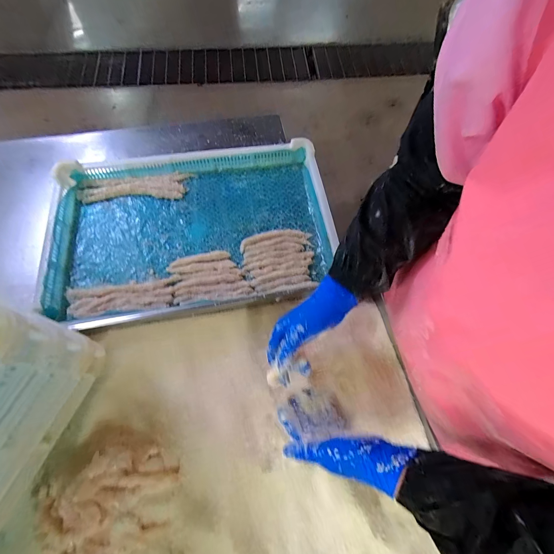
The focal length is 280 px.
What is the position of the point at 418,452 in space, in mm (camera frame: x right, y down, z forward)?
(167, 207, 334)

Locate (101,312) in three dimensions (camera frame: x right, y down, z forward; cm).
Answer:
(-33.6, 6.8, 54.1)

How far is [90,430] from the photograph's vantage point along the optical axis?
46.7cm

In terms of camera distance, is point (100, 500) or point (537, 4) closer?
point (537, 4)

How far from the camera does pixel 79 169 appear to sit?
649 millimetres

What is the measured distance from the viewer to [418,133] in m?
0.338

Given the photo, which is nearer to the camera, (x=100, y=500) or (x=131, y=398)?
(x=100, y=500)

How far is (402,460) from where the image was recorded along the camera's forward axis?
12.66 inches

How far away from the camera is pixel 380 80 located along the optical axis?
89.53 inches

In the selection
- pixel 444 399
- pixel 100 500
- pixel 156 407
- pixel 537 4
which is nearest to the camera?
pixel 537 4

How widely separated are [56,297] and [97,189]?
0.271 m

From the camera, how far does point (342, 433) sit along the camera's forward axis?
0.419 meters

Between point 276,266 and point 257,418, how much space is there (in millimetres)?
284

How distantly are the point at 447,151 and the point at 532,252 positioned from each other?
0.129 meters

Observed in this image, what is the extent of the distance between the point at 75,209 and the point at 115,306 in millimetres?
269

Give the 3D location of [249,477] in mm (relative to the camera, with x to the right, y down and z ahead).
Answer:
(-41, 300, 422)

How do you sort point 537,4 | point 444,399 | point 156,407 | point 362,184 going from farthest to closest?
point 362,184, point 156,407, point 444,399, point 537,4

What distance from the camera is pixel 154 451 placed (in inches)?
17.52

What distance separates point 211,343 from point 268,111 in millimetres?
2026

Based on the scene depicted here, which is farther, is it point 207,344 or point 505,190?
point 207,344

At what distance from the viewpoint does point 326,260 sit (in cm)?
60.7

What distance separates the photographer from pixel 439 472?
11.85 inches

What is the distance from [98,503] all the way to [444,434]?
0.490 metres
